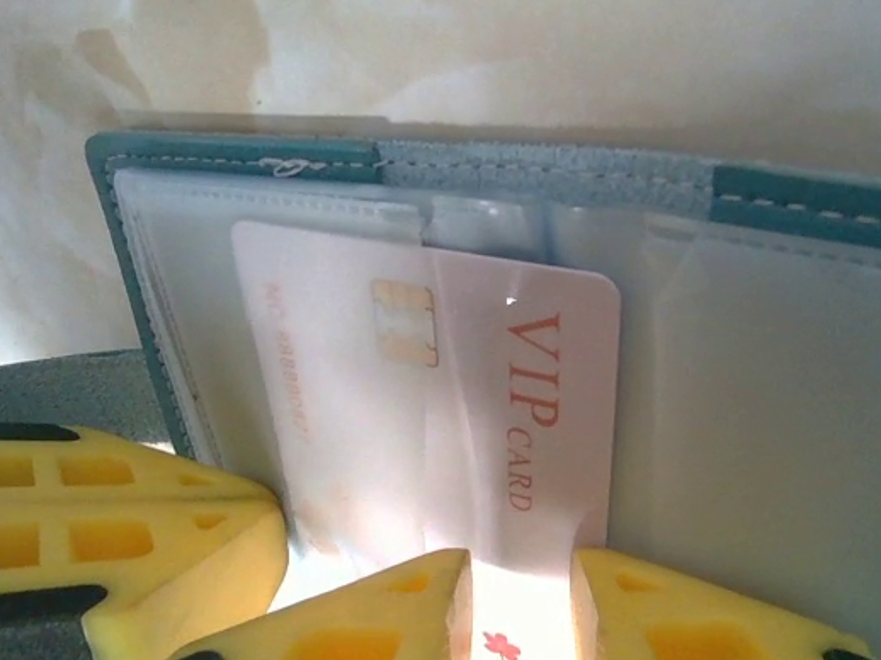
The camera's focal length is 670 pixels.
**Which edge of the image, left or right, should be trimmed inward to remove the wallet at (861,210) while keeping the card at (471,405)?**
Right

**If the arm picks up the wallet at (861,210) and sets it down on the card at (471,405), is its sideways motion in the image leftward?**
Yes

